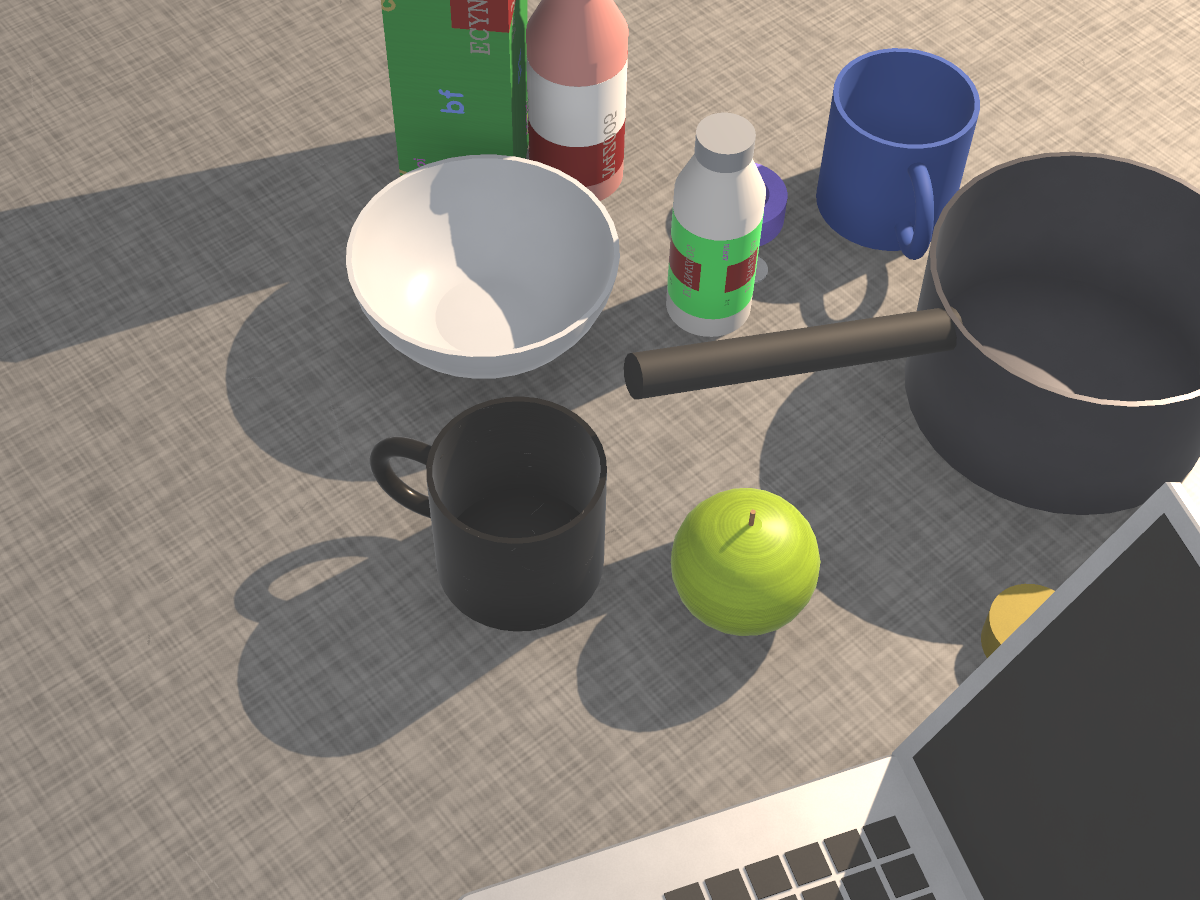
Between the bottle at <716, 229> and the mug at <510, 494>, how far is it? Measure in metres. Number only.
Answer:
0.172
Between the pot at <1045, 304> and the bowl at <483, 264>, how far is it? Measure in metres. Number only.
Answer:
0.317
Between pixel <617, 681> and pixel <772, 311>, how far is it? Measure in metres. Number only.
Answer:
0.251
